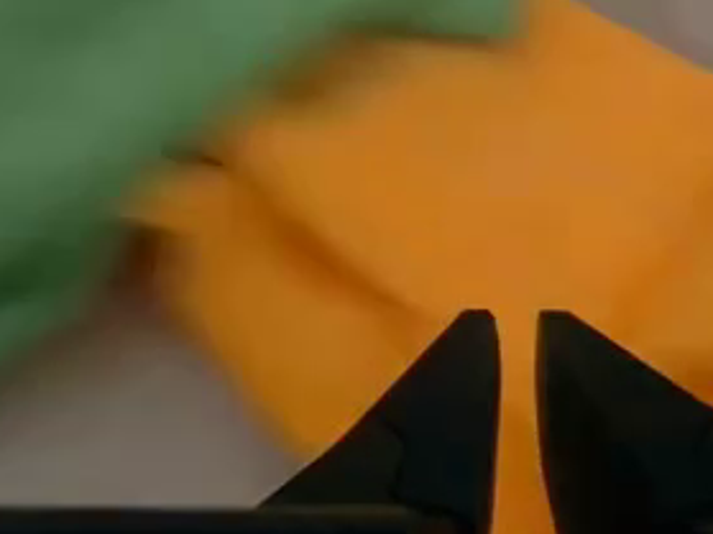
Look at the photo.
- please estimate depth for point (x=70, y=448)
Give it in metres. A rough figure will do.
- roughly 0.18 meters
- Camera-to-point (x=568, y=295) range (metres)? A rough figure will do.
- roughly 0.19 meters
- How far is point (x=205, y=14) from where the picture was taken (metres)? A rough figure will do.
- roughly 0.19 meters
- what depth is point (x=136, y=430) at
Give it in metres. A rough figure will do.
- roughly 0.19 meters
